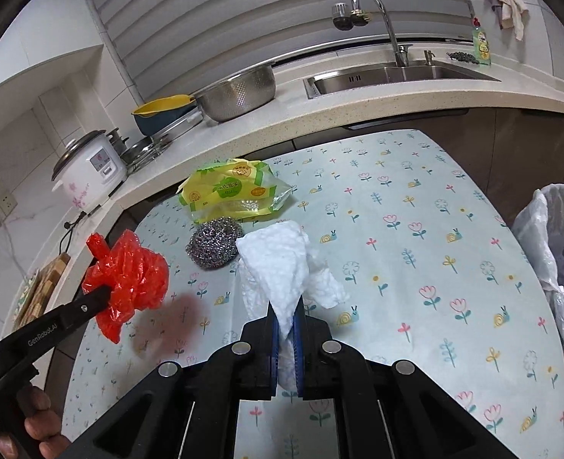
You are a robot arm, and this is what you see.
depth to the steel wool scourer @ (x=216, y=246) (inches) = 10.9
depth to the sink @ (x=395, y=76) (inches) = 26.9
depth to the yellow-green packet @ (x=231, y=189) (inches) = 12.7
